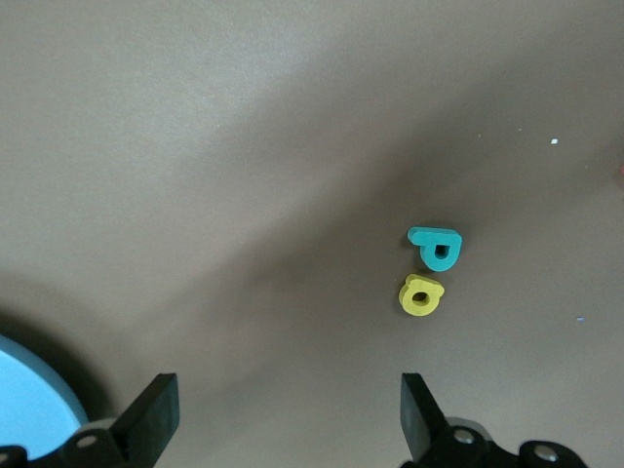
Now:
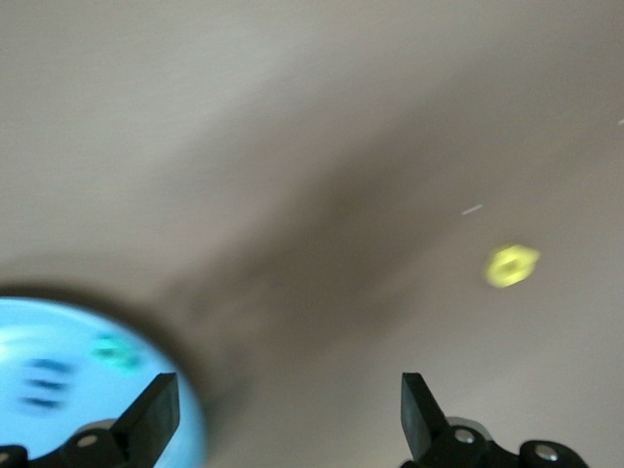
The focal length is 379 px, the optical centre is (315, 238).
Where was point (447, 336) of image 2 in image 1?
[351, 366]
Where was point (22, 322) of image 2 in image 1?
out of view
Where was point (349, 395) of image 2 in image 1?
[251, 416]
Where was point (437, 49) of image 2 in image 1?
[320, 70]
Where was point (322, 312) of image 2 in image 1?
[215, 335]
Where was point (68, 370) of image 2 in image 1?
out of view
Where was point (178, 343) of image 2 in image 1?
[73, 357]
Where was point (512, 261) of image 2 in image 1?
[417, 295]
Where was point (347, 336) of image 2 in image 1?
[244, 360]
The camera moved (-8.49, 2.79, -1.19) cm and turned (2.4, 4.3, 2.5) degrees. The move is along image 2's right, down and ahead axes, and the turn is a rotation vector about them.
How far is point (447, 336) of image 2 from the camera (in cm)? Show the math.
Same point in image 1: (351, 366)
Lens distortion: small
Corrected for the turn = (351, 366) rotated by (-2.4, -4.3, -2.5) degrees = (329, 382)
Disparity in x = 329 − 447 = -118 px
Pixels from centre = 329 − 315 = 14 px
Depth = (focal length × move right − pixels from centre × move ahead) ÷ disparity = (379 × (-8.49) − 14 × (-1.19)) ÷ (-118) = (-3217.71 − (-16.66)) ÷ (-118) = -3201.05 ÷ (-118) = 27.1 cm
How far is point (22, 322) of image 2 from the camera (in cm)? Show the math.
Same point in image 1: out of view, so can't triangulate
Depth by eye ≈ 21.1 cm
